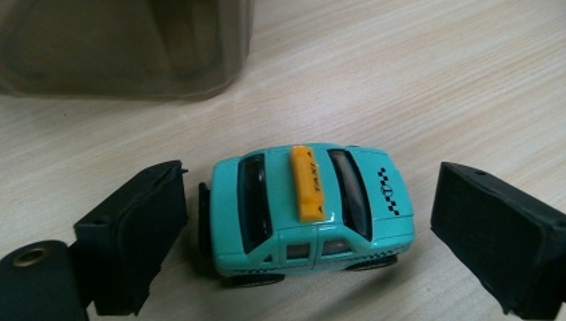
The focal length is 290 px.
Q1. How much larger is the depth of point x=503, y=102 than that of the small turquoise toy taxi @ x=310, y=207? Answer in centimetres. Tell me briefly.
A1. by 6.7 centimeters

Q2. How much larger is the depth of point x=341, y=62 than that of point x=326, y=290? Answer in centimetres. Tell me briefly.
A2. by 4.9 centimeters

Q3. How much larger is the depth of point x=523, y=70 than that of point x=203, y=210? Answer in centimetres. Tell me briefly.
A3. by 6.4 centimeters

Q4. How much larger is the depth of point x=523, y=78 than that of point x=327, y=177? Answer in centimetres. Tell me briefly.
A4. by 6.8 centimeters

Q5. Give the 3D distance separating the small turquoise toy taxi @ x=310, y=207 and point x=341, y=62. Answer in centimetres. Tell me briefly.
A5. approx 9.9 centimeters

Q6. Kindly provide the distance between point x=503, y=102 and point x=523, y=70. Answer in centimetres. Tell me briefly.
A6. Somewhere around 2.8 centimeters.

